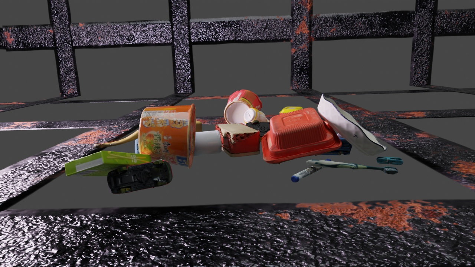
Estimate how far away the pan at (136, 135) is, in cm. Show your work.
Endpoints: (94, 144), (201, 126)
Physical size ≈ 35.6 cm
Apparent size = √((201 - 94)² + (144 - 126)²) = 109 px
Focal length ≈ 340 px
Depth = focal length · physical size / apparent size = 340 · 35.6 / 109 = 111.0 cm
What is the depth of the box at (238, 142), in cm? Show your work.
Endpoints: (220, 137), (260, 137)
Physical size ≈ 11.1 cm
Apparent size = 260 - 220 = 40 px
Depth = focal length · physical size / apparent size = 340 · 11.1 / 40 = 94.3 cm
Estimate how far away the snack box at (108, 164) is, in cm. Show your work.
Endpoints: (66, 175), (139, 153)
Physical size ≈ 15.0 cm
Apparent size = √((139 - 66)² + (175 - 153)²) = 76 px
Depth = focal length · physical size / apparent size = 340 · 15.0 / 76 = 67.1 cm
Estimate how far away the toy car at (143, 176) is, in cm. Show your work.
Endpoints: (107, 183), (172, 171)
Physical size ≈ 12.7 cm
Apparent size = √((172 - 107)² + (183 - 171)²) = 66 px
Depth = focal length · physical size / apparent size = 340 · 12.7 / 66 = 65.4 cm
